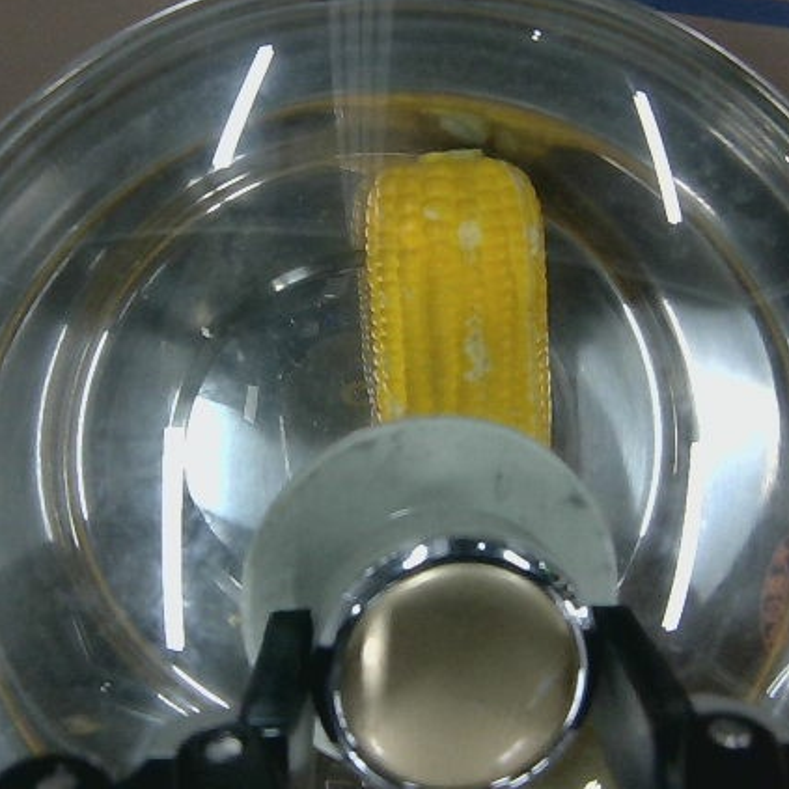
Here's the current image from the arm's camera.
Question: pointing line of jaws within 4 centimeters of the lid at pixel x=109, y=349
Return JSON.
Answer: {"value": false}

Question: The distance from the gripper fingertips to the corn is what (cm)? Round it. Return JSON.
Answer: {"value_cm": 9}

Question: How far ahead of your fingertips is the lid, counting only the way the gripper faces (cm)? Round it. Return JSON.
Answer: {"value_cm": 7}

